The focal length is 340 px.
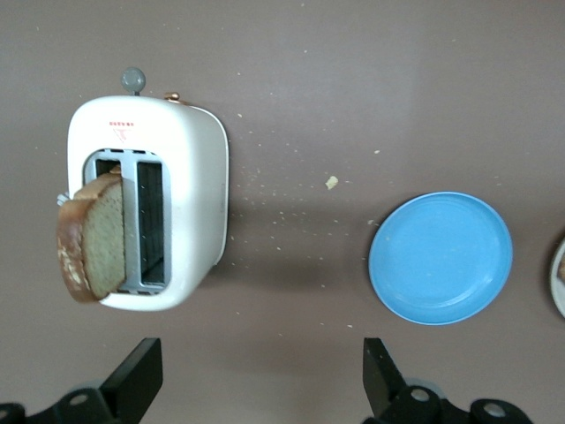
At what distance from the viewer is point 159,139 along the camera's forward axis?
12.73 inches

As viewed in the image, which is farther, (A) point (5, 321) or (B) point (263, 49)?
(A) point (5, 321)

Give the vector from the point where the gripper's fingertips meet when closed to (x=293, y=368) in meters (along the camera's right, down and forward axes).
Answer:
(0.023, 0.186, 0.388)

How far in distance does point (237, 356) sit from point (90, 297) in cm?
31.6

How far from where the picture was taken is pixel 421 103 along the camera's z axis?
46.1cm

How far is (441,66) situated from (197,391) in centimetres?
61.8

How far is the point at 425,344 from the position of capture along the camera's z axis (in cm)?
53.4

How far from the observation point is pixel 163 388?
1.871 feet

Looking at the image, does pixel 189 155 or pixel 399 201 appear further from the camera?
pixel 399 201

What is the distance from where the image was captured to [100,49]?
0.46 metres

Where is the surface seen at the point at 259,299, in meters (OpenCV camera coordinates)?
(-0.041, 0.129, 0.530)

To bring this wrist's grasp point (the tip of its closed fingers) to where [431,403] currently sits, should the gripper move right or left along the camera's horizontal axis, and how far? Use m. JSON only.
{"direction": "right", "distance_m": 0.053}

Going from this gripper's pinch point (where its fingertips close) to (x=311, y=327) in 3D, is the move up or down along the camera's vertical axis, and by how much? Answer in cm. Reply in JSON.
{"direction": "down", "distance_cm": 11.2}

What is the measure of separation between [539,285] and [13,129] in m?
0.81

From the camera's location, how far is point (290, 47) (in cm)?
45.3

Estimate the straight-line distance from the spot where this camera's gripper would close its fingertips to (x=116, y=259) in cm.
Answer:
23.4

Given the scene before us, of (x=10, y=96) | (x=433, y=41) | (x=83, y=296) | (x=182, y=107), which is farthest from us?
(x=10, y=96)

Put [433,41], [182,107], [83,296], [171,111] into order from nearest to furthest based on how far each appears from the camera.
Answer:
[83,296], [171,111], [182,107], [433,41]

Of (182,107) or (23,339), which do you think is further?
(23,339)

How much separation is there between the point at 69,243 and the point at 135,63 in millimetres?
304

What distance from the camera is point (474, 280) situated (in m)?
0.50

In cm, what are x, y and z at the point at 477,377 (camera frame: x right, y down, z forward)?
(30.7, 25.9, 54.3)

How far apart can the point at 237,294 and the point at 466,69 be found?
0.45 metres

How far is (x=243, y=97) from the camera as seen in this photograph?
0.47 m

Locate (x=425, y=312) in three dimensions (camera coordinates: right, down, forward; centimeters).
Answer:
(21.0, 14.5, 51.1)

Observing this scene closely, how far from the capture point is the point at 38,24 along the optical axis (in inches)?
18.08

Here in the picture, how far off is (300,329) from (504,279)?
30.5cm
